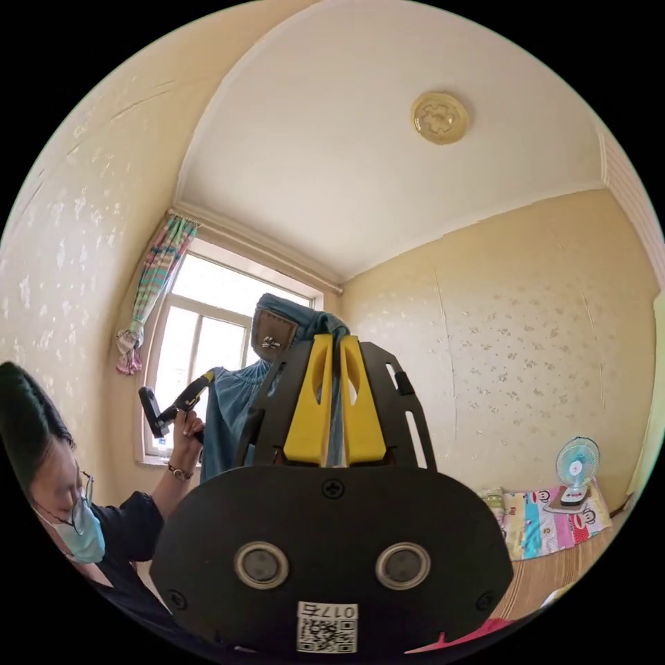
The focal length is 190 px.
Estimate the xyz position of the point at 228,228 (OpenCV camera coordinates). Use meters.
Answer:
(-1.150, -1.216, 1.742)

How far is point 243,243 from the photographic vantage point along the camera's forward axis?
1828mm

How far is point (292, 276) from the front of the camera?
7.169ft

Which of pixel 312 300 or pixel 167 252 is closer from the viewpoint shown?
pixel 167 252

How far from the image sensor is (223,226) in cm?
170.4

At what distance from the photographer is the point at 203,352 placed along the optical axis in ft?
5.280

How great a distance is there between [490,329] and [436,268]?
2.665ft

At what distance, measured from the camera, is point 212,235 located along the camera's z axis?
5.394 ft

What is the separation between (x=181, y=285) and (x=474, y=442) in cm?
307.9

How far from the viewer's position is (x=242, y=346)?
1.871 meters

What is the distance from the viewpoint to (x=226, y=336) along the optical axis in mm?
1800

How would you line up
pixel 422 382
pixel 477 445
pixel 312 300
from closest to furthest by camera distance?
pixel 477 445
pixel 422 382
pixel 312 300

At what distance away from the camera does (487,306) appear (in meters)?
1.356

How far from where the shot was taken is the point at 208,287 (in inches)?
70.50

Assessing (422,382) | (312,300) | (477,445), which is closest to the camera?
(477,445)

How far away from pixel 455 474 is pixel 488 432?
466 millimetres

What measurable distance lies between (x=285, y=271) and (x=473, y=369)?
2157 millimetres

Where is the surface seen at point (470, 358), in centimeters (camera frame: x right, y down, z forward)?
(115.2, 15.9, 140.8)

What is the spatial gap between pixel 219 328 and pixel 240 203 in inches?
51.51

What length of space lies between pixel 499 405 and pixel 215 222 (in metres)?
3.181

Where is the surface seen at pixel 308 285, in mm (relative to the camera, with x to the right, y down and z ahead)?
(-312, -657, 2310)

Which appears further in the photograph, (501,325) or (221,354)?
(221,354)

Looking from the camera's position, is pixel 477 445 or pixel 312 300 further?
pixel 312 300
